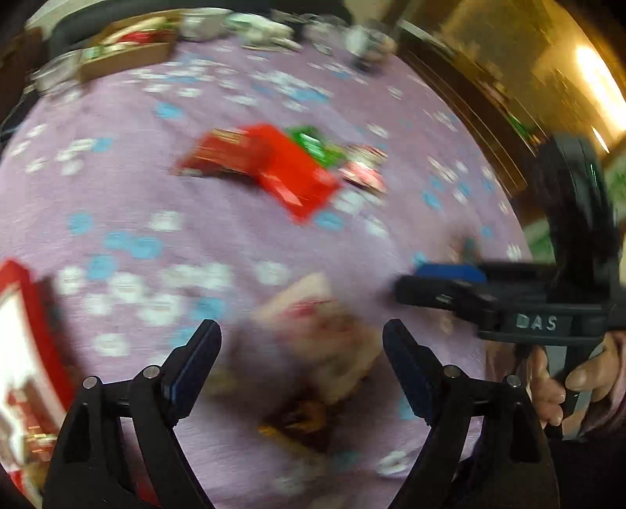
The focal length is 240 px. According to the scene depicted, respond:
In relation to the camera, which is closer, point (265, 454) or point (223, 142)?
point (265, 454)

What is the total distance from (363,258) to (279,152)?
115 millimetres

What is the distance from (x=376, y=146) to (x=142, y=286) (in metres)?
0.28

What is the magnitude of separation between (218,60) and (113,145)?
0.21 metres

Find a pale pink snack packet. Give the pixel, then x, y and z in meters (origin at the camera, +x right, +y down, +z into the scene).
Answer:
(313, 325), at (0.008, 0.047, 0.161)

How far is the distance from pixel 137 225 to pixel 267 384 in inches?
5.65

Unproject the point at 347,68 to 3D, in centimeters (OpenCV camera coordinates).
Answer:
(8.6, -36.2, 35.4)

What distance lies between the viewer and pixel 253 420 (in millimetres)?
123

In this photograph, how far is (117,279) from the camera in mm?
130

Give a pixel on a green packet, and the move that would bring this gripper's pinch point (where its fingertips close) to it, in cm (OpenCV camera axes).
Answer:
[313, 145], offset (1.1, -14.0, 8.0)

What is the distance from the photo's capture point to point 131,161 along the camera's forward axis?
163mm

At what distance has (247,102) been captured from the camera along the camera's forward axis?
0.743 feet

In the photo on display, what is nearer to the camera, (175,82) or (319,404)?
(319,404)

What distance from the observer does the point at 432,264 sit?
0.572ft

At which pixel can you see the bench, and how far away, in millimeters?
(196, 196), 170 millimeters

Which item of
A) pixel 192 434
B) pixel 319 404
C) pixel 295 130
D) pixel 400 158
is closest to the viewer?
pixel 192 434

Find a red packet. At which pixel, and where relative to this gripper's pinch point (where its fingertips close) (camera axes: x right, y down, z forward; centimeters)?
(274, 165), offset (-2.3, -11.0, 5.6)

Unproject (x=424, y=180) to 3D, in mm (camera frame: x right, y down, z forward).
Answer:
(156, -98, 270)

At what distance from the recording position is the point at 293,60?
308 millimetres

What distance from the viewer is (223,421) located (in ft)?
0.39

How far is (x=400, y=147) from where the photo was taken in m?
0.28

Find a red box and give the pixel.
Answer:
[27,352]
